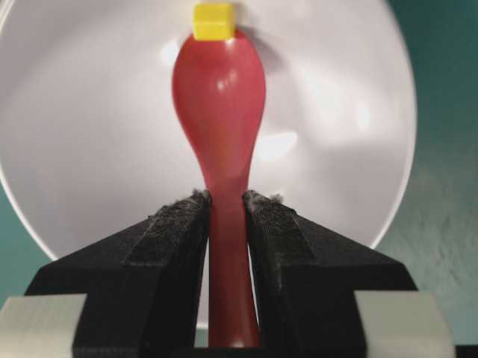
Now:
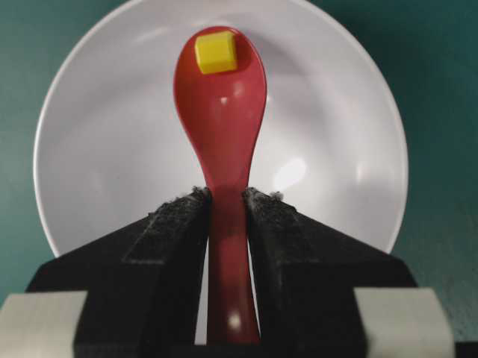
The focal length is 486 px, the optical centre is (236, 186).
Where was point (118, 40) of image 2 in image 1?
out of view
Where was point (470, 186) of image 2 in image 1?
out of view
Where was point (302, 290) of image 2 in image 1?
on the gripper
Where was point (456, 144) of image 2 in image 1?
[467, 77]
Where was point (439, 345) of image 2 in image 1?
on the gripper
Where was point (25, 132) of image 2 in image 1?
out of view
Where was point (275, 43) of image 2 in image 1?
out of view
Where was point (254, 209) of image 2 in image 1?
on the gripper
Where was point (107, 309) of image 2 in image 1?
on the gripper
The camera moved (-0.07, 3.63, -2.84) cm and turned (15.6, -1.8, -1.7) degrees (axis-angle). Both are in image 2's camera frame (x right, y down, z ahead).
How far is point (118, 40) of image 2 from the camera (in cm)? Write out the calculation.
In image 1: out of view, so can't triangulate
Depth ≈ 23.2 cm
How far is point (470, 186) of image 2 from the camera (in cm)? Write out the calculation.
In image 1: out of view, so can't triangulate
Depth ≈ 25.1 cm
